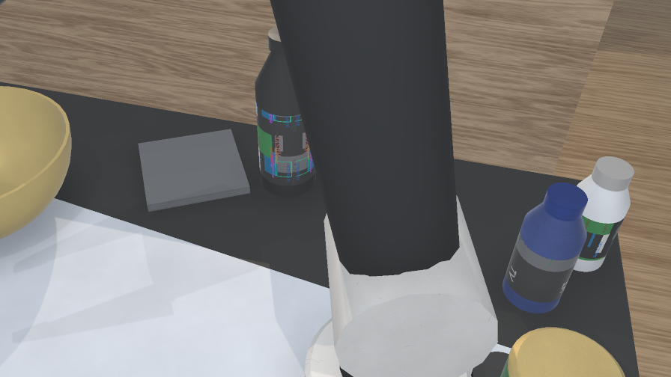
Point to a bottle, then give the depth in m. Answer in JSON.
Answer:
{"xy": [547, 250], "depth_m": 0.481}

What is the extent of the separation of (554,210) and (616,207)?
84 mm

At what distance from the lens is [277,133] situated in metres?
0.576

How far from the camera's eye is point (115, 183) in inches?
24.96

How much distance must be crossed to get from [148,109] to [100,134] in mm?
65

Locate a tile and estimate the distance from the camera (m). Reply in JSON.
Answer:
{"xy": [192, 170], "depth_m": 0.640}

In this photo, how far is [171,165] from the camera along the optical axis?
0.644 metres

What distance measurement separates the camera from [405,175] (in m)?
0.280

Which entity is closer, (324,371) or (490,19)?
(324,371)

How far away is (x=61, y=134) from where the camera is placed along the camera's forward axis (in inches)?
23.67

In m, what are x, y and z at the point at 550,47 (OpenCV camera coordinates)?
(0.309, -0.203, 0.898)

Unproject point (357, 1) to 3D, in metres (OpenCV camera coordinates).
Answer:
(0.008, -0.067, 0.222)

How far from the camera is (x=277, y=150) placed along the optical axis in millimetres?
590

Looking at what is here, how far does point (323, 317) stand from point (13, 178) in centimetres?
35.0

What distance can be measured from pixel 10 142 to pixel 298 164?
29.5 cm

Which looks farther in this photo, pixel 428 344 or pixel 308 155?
pixel 308 155

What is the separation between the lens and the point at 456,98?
3.239 feet

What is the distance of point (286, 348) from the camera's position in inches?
19.42

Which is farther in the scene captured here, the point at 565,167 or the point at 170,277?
the point at 565,167
